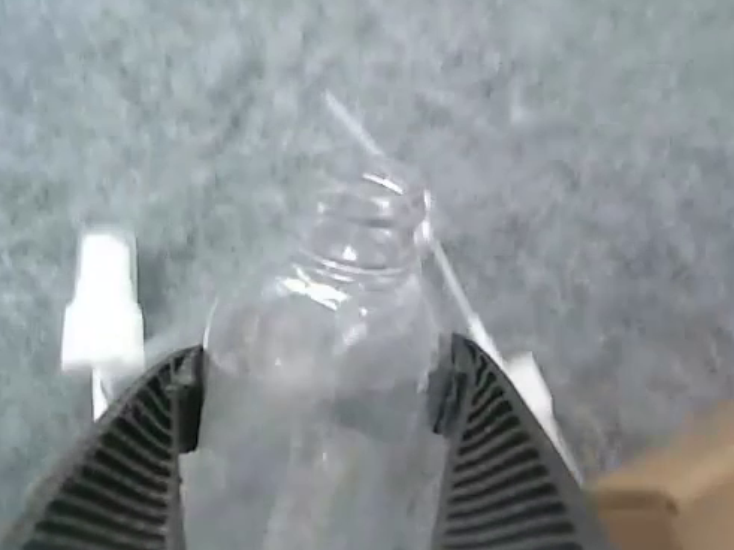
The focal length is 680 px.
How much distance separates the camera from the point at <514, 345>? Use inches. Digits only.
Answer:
9.5
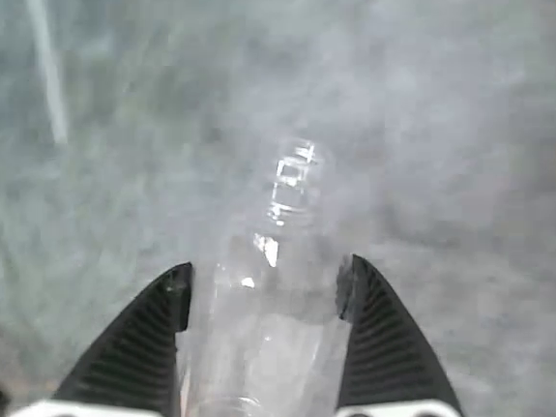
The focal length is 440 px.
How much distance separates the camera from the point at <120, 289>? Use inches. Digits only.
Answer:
6.5
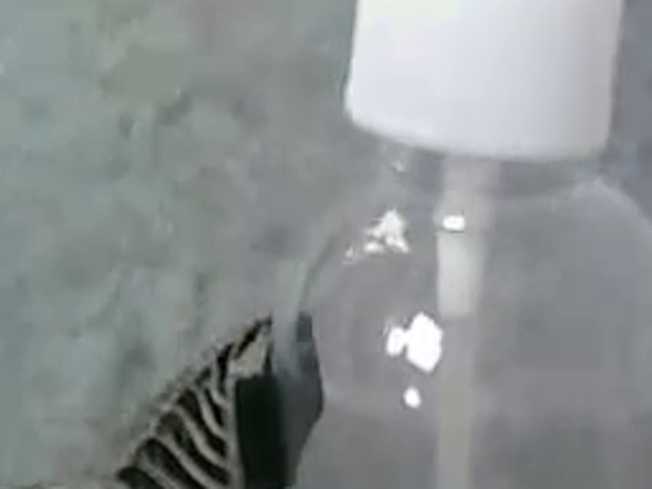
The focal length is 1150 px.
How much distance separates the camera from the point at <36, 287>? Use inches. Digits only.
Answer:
13.4
